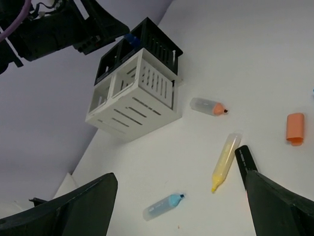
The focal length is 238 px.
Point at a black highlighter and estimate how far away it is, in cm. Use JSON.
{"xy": [245, 162], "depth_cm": 36.2}
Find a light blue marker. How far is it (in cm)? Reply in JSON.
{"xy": [164, 206], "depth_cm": 43.9}
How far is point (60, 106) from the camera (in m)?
0.727
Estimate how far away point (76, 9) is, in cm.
42.2
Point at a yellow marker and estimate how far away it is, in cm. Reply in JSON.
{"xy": [226, 161], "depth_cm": 39.0}
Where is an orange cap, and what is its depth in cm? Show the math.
Pixel: (295, 128)
Edge pixels: (295, 113), (295, 145)
Span in pixels = 145 - 113 = 32 px
Actual span ≈ 4.6 cm
Depth = focal length × actual span / span in pixels = 238 × 4.6 / 32 = 34.2 cm
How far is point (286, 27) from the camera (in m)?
0.430
